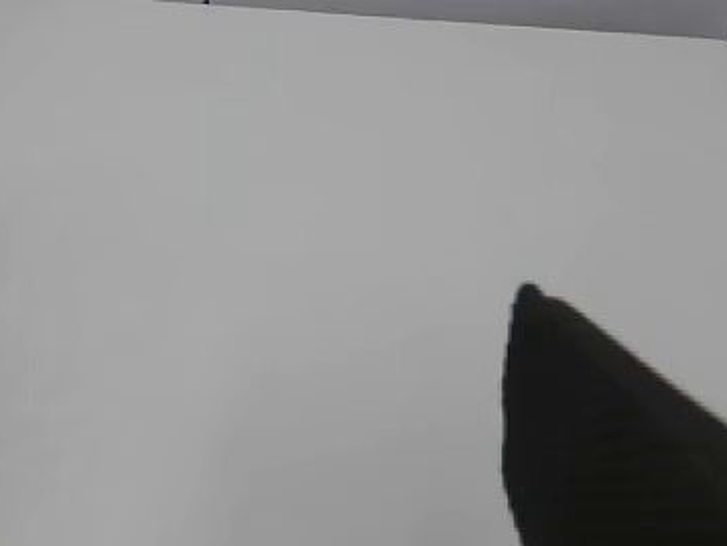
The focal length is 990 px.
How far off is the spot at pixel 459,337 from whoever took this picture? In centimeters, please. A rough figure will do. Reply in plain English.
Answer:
The distance between the lens and the spot at pixel 459,337 is 48 centimeters.
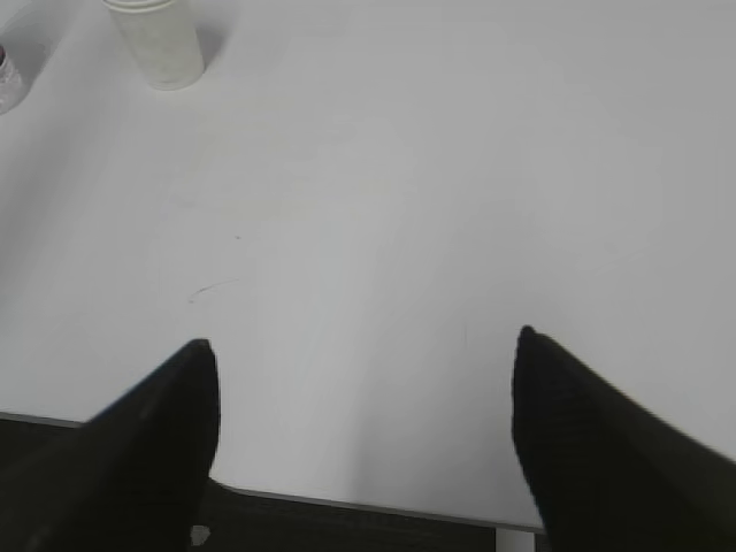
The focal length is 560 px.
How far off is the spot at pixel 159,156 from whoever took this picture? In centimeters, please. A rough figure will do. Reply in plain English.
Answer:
The distance between the lens and the spot at pixel 159,156 is 45 centimeters.
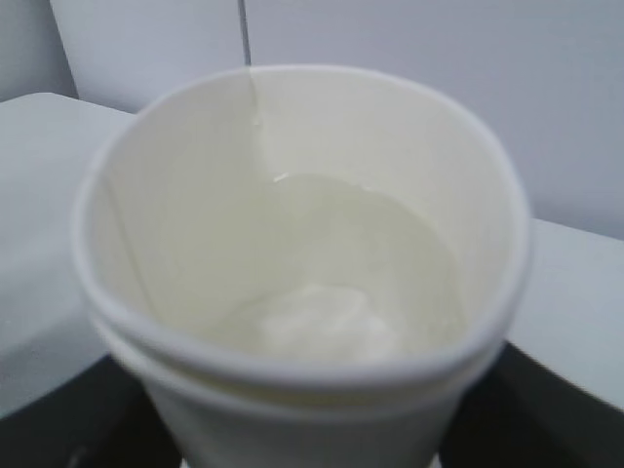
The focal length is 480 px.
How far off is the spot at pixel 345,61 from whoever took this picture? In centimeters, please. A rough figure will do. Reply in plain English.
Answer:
The distance between the lens and the spot at pixel 345,61 is 37 centimeters.
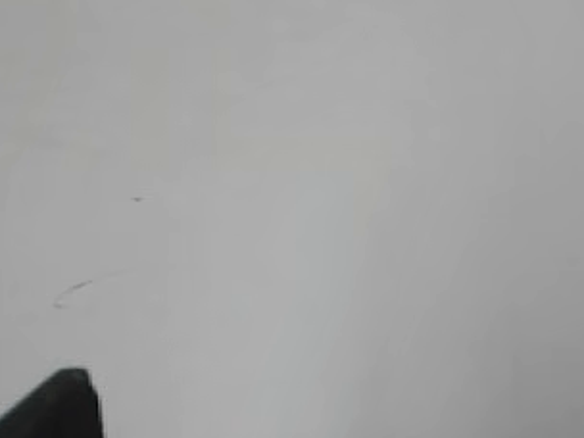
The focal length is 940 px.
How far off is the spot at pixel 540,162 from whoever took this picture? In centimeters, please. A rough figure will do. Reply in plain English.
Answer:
The distance between the lens and the spot at pixel 540,162 is 41 centimeters.
